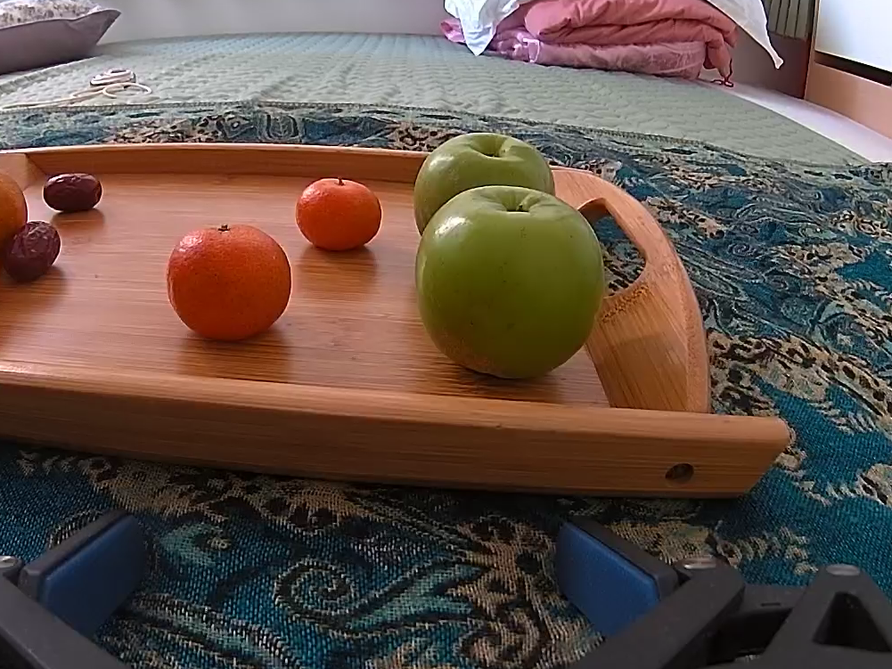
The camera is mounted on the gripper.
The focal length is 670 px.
**Question:** Want the wooden tray at pixel <292, 412> closer to the image centre? Push it from which side, left or right?
**Answer:** left

**Question:** If a divider were set up midway between the green fruit at pixel <510, 280> and the tangerine at pixel <227, 276>, which compartment would the green fruit at pixel <510, 280> end up in, from the camera's view: right or left?
**Answer:** right

**Question:** To carry something from the tangerine at pixel <227, 276> over to the green fruit at pixel <510, 280>, which direction in the camera image does the arm travel, left or right?
**Answer:** right

